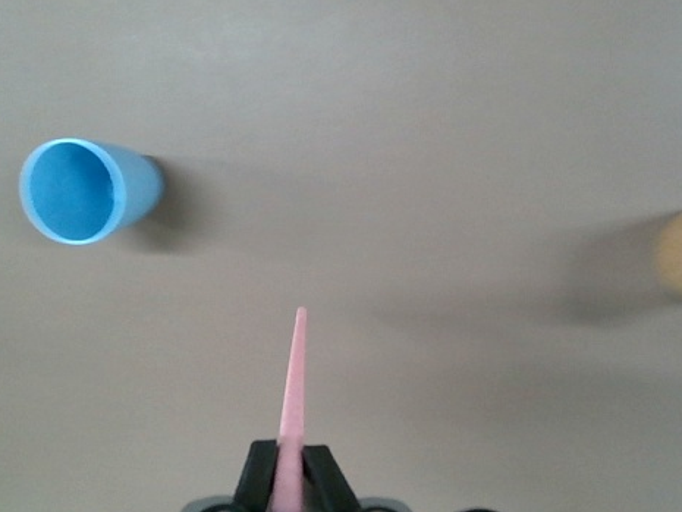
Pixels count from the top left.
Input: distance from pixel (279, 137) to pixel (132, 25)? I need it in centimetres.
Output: They're about 15.9 centimetres apart.
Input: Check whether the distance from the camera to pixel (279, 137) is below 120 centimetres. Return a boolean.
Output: true
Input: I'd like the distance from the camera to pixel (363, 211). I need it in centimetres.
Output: The depth is 50.7 centimetres.
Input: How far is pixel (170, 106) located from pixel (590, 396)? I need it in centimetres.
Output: Approximately 46.4 centimetres.
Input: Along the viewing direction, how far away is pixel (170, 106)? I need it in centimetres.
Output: Somewhere near 50.5 centimetres.
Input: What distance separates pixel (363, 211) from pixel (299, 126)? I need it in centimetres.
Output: Approximately 9.2 centimetres.
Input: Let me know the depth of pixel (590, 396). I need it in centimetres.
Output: The camera is 52.1 centimetres from pixel (590, 396).
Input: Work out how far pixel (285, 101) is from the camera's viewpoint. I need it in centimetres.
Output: Pixel (285, 101) sits about 49.5 centimetres away.
